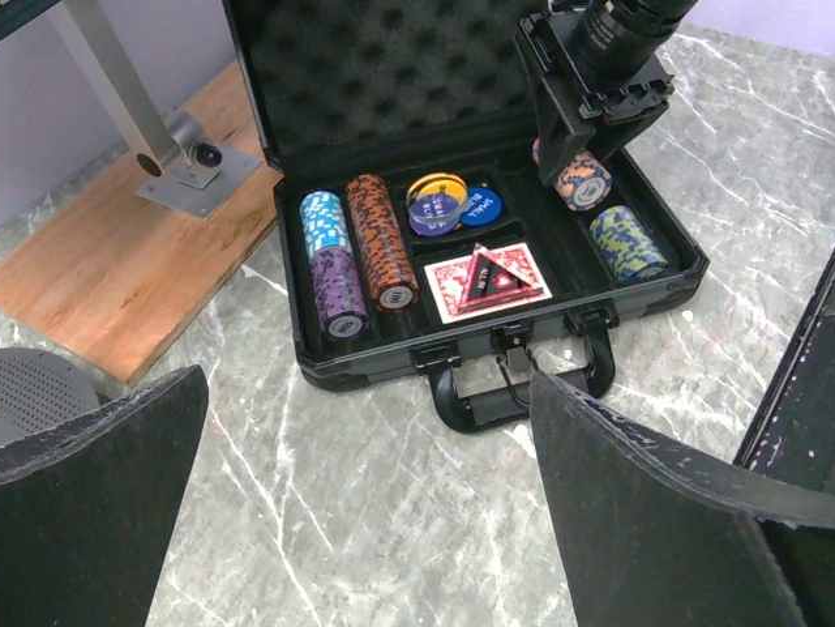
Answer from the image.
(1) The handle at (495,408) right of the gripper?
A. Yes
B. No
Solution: A. Yes
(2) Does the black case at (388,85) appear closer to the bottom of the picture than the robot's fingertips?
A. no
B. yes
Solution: A. no
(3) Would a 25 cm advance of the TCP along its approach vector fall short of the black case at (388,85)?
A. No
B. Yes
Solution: B. Yes
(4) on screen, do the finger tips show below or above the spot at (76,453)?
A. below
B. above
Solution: B. above
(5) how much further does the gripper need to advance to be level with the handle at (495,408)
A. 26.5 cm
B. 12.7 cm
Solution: B. 12.7 cm
